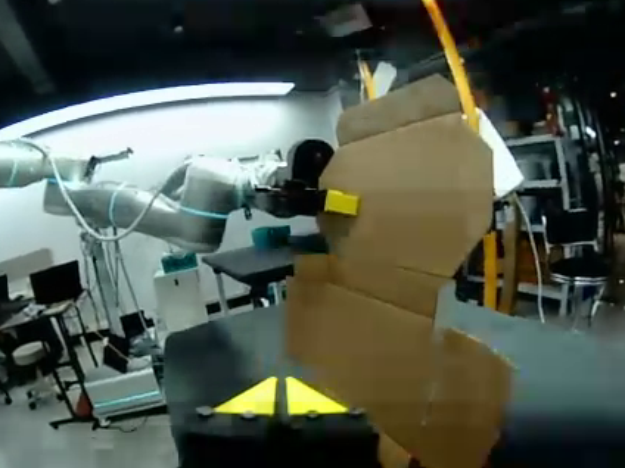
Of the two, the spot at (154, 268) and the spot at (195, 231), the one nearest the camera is the spot at (195, 231).
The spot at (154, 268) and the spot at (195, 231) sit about 2.67 m from each other.
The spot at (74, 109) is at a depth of 2.15 m.
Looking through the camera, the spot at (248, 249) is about 2.44 m away.
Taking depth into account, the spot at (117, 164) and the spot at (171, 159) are 0.60 m apart.
